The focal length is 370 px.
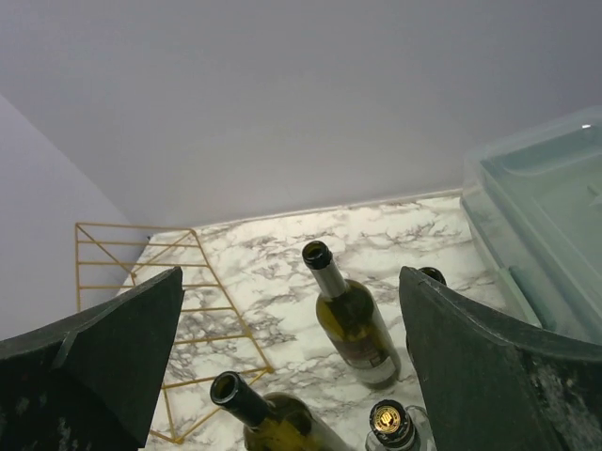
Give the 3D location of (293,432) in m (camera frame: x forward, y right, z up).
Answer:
(0.328, -0.009, -0.183)

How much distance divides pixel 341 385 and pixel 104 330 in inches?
21.36

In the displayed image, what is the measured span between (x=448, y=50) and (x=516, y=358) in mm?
639

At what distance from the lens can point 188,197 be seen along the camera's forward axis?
38.19 inches

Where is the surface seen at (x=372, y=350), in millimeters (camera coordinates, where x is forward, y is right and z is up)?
(465, 87, -155)

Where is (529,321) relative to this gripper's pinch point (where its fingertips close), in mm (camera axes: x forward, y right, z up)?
(258, 257, -85)

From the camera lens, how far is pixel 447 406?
98 millimetres

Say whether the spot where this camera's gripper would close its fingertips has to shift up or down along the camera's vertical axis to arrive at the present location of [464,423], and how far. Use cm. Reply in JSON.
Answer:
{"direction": "down", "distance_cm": 2.7}

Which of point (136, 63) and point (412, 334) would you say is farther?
point (136, 63)

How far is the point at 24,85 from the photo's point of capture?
0.80 metres

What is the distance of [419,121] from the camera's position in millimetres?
688

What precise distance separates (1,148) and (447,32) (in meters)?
0.93

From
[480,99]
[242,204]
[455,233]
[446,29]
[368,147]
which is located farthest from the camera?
[242,204]

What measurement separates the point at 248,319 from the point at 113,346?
661 mm

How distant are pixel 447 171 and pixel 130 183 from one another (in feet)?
2.58

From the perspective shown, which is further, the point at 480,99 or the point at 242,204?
the point at 242,204

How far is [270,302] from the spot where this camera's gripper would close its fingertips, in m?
0.61

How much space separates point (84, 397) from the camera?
0.08 metres

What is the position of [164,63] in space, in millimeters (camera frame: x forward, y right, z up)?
(702, -268, 317)

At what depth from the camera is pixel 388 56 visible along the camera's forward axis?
24.15 inches

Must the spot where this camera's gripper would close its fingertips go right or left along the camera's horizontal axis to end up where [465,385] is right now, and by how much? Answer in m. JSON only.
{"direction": "right", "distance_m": 0.044}

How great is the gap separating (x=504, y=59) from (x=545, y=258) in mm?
371

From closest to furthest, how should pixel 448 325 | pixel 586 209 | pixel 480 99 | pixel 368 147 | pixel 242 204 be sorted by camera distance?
pixel 448 325, pixel 586 209, pixel 480 99, pixel 368 147, pixel 242 204

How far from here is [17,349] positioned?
73 mm

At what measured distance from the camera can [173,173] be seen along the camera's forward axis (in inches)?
35.92

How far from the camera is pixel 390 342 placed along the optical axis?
505mm

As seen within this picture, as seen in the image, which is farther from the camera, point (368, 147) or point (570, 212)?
point (368, 147)
